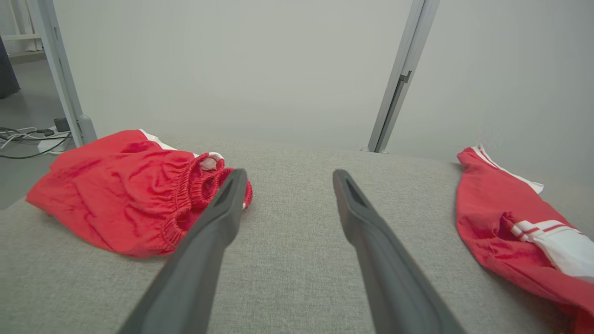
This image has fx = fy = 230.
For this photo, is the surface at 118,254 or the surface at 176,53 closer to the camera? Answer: The surface at 118,254.
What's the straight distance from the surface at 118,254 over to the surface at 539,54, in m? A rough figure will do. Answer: 1.02 m.
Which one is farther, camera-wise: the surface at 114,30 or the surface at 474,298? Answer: The surface at 114,30.
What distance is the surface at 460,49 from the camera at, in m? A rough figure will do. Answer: 0.61 m.
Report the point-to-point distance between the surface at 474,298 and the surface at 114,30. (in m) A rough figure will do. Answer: 0.93 m.
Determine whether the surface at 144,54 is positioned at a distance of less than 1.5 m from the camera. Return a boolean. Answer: True
